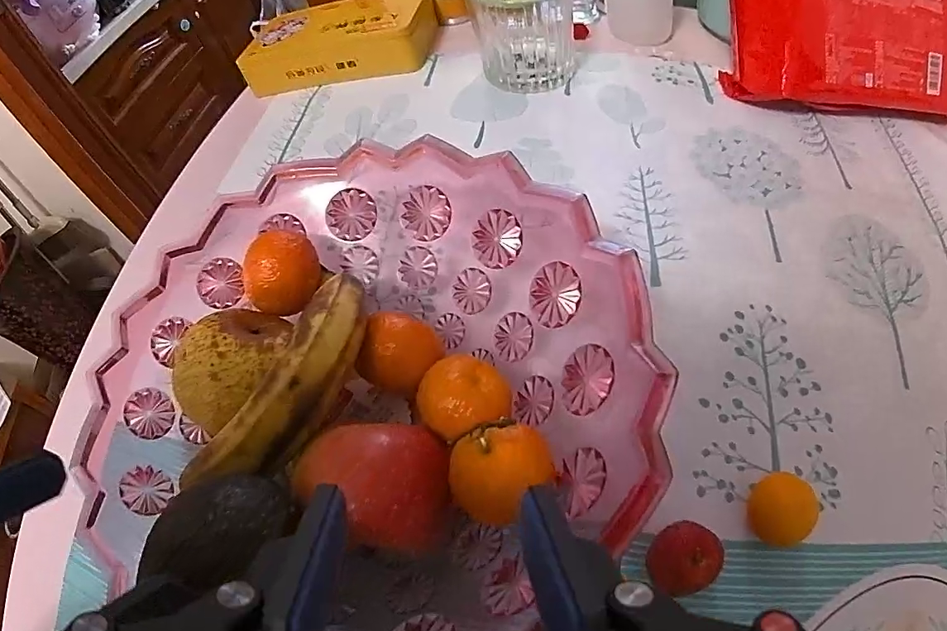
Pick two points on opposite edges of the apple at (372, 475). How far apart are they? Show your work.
Physical span ≈ 4.8 cm
Edge pixels: (372, 423), (372, 548)
Apparent span = 548 - 423 = 125 px
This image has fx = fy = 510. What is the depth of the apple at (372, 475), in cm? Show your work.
Distance = focal length × physical span / apparent span = 510 × 4.8 / 125 = 19.6 cm
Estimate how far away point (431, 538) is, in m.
0.189
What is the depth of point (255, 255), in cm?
24.0
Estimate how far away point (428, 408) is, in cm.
21.0
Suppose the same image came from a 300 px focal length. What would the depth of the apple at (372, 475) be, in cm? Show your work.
Distance = focal length × physical span / apparent span = 300 × 4.8 / 125 = 11.5 cm
